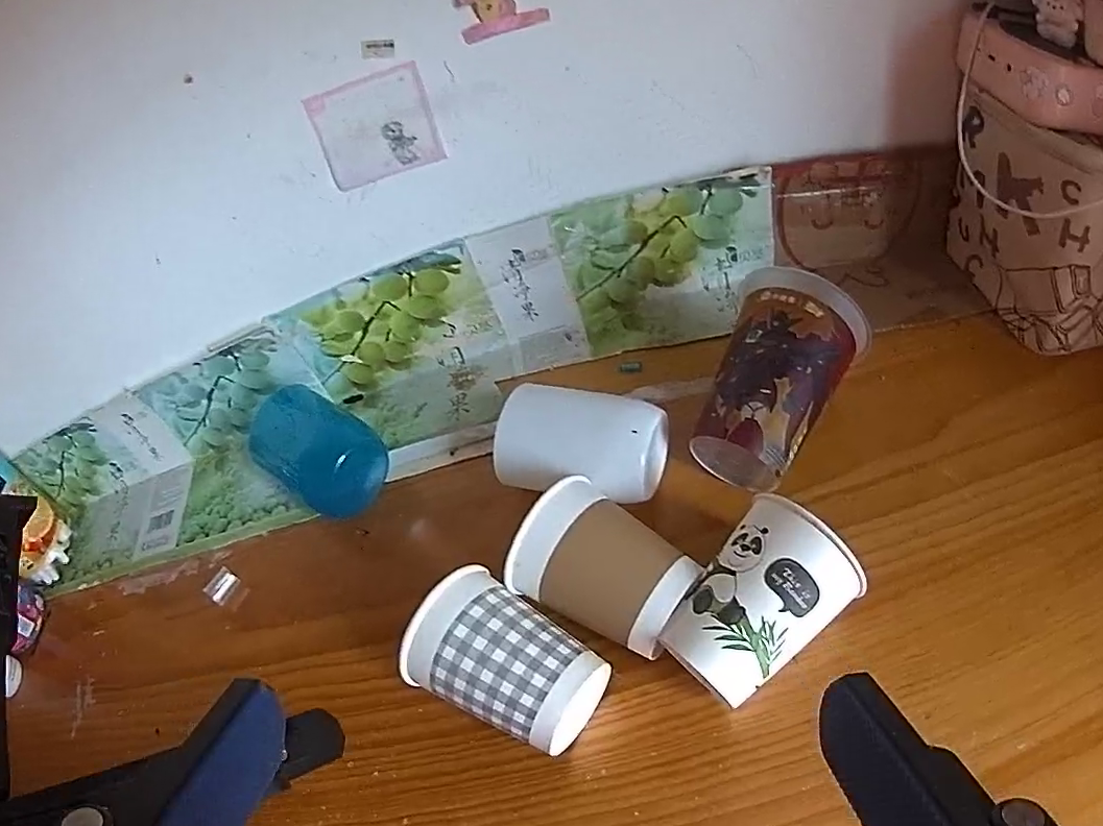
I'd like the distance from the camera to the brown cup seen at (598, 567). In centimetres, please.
29.6 cm.
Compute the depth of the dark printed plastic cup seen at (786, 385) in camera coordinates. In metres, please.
0.321 m.
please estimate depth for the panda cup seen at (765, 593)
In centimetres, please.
26.3 cm.
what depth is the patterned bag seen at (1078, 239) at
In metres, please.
0.275 m.
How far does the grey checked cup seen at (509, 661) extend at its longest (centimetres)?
9.3 cm.
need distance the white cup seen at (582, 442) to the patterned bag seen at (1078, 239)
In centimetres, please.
34.1 cm.
